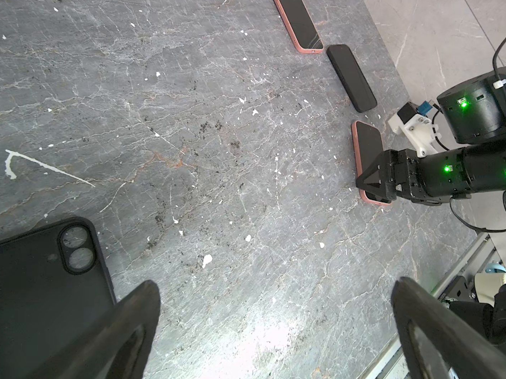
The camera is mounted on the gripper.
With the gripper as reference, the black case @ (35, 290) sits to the left.
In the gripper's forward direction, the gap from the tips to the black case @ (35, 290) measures 6 centimeters.
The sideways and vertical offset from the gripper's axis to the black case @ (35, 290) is 19 centimeters left and 8 centimeters down.
